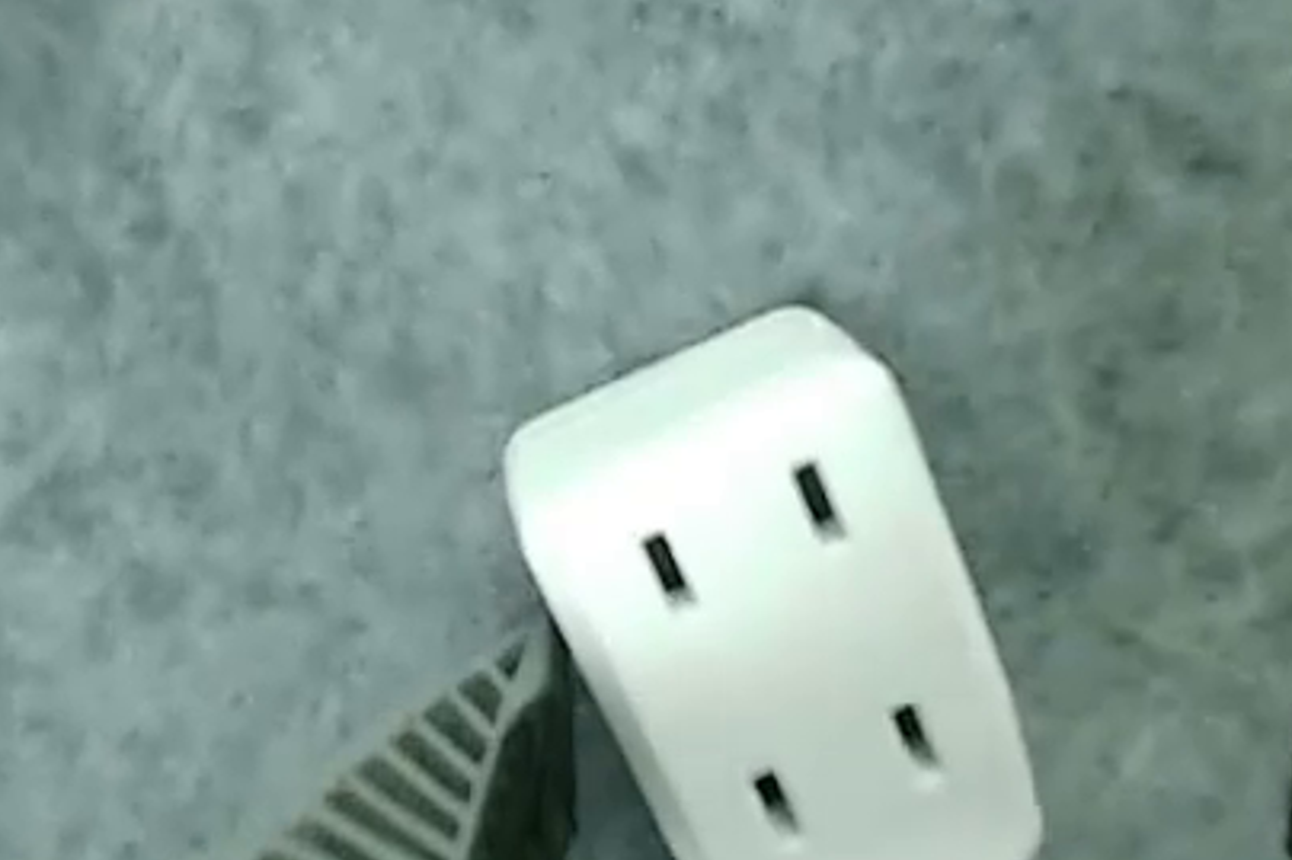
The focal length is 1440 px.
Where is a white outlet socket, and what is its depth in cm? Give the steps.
Pixel: (772, 685)
Opposite edges: (617, 737), (966, 577)
Size in pixels = √((966 − 617)² + (737 − 577)²) = 384 px
Actual size ≈ 2.8 cm
Depth = focal length × actual size ÷ size in pixels = 1440 × 2.8 ÷ 384 = 10.5 cm
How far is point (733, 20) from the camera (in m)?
0.123
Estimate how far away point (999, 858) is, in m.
0.117
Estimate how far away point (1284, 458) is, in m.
0.141
